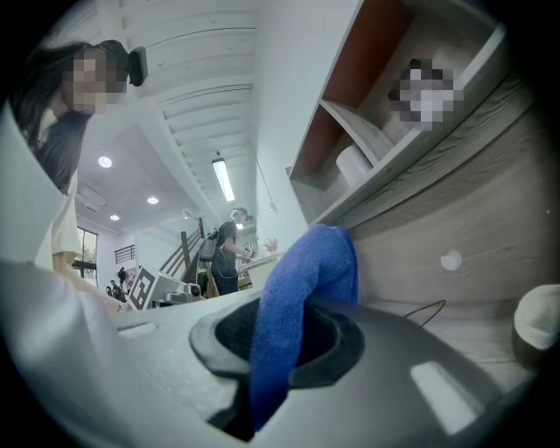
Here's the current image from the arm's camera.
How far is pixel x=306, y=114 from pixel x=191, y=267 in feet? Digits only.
15.1
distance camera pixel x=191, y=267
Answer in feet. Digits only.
11.6
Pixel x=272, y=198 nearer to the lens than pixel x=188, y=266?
Yes
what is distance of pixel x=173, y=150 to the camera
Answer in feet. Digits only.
4.5
